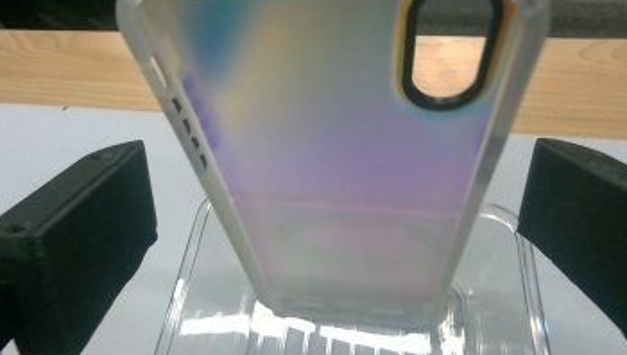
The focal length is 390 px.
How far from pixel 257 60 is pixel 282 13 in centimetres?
1.2

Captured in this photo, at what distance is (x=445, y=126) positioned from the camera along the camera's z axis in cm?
8.9

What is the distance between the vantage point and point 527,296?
16.7cm

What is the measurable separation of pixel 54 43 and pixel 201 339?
0.312m

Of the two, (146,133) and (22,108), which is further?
(22,108)

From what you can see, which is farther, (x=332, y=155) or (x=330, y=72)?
(x=332, y=155)

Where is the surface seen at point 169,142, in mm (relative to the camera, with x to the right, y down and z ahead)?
(-88, -21, 237)

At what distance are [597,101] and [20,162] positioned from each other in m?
0.364

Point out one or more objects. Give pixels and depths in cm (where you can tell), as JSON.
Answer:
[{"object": "frosted iridescent phone case", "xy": [334, 147], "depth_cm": 10.0}, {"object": "clear ridged rack", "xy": [201, 325]}, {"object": "wooden strip", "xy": [22, 65], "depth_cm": 33.0}]

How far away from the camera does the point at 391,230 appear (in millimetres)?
128

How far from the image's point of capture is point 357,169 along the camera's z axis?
0.347 feet

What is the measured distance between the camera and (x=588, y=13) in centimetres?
117.0

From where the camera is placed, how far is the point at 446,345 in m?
0.161

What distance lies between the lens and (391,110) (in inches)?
3.44

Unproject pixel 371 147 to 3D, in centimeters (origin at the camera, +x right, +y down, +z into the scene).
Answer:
(1.5, -0.8, 9.8)

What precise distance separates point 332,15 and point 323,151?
38 mm

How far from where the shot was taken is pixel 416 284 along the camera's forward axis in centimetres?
15.5

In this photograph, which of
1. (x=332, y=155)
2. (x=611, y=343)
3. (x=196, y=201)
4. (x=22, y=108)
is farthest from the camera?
(x=22, y=108)
